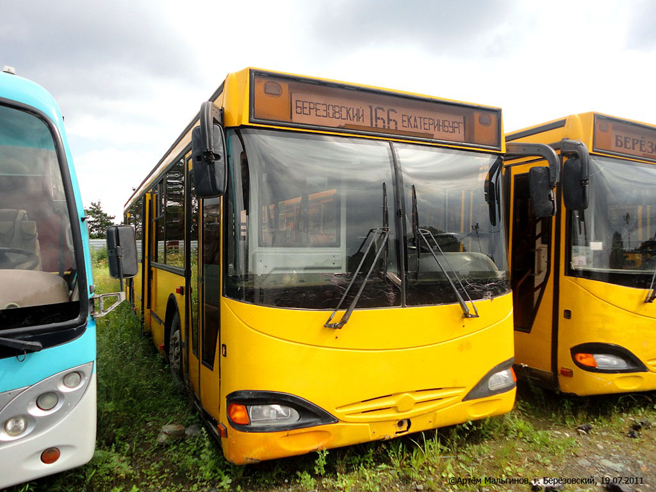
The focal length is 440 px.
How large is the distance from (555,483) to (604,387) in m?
1.43

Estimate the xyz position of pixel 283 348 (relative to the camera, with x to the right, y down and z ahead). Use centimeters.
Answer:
(-30, 69, 302)

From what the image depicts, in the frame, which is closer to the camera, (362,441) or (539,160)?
(362,441)

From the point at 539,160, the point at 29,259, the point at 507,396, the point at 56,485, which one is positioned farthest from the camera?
the point at 539,160

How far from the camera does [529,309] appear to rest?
498 centimetres

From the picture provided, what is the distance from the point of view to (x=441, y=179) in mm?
3664

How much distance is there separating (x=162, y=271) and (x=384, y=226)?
3563 millimetres

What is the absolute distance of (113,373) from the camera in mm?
5062

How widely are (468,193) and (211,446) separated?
3.00 meters

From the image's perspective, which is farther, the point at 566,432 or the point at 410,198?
the point at 566,432

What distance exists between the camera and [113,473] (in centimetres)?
342

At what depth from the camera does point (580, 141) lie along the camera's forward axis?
13.6 feet

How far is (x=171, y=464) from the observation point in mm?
3596

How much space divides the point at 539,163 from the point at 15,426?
5183 mm

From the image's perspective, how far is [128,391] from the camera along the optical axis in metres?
4.69

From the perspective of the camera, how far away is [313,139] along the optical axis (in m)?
3.29

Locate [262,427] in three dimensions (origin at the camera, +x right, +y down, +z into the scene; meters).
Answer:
(-0.44, 1.22, 2.98)

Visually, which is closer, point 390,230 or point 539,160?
point 390,230

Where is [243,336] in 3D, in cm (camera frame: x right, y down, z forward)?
(-58, 61, 301)

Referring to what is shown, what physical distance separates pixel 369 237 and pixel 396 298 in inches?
19.8

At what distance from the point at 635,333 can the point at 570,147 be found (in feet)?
6.66

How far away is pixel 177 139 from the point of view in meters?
5.22

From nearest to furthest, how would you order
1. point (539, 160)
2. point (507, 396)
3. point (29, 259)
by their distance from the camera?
point (29, 259) < point (507, 396) < point (539, 160)
